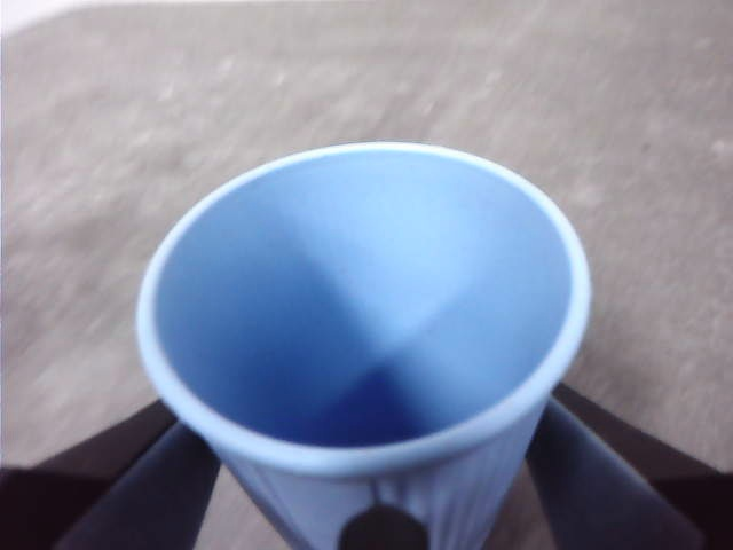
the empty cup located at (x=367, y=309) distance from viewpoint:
0.13 m.
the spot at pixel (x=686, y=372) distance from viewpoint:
0.19 m.
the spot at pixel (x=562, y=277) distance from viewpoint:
0.08 m.
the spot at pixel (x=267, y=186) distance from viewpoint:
0.11 m.
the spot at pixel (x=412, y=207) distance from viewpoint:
0.12 m.
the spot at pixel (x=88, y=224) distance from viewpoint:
0.31 m.
